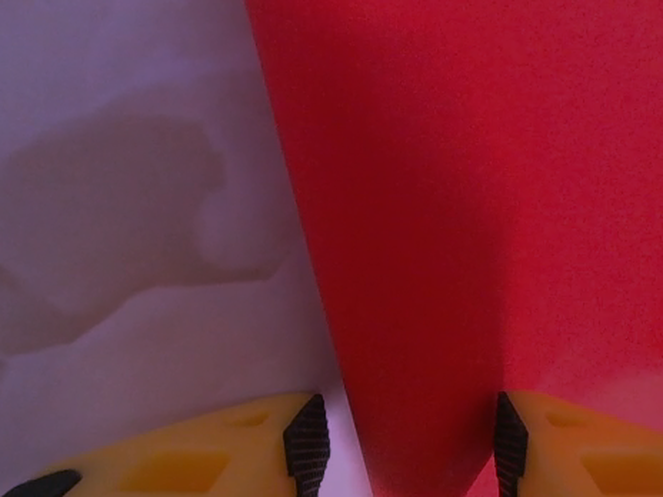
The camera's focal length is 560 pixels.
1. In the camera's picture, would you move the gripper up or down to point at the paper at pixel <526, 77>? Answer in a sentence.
It's up.
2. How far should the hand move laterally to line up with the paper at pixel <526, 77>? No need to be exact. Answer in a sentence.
That's 18mm right.
